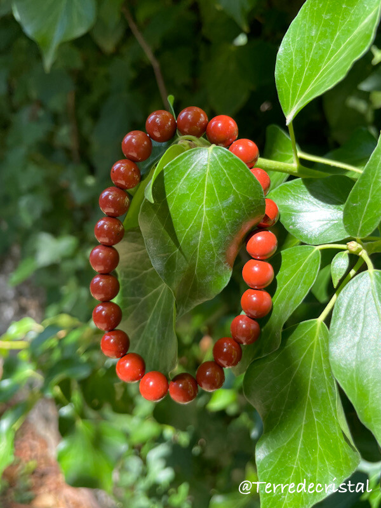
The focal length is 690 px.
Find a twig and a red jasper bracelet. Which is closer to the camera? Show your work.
Twig: pixel (148, 56), depth ≈ 32.6 cm
Red jasper bracelet: pixel (115, 233), depth ≈ 18.7 cm
Depths: 18.7 < 32.6
Answer: red jasper bracelet
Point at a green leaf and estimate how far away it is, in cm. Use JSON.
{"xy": [200, 221], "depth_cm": 16.6}
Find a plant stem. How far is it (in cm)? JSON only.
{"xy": [289, 169], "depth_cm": 19.1}
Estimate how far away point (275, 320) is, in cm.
17.7
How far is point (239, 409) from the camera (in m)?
0.39
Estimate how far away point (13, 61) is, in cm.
44.6
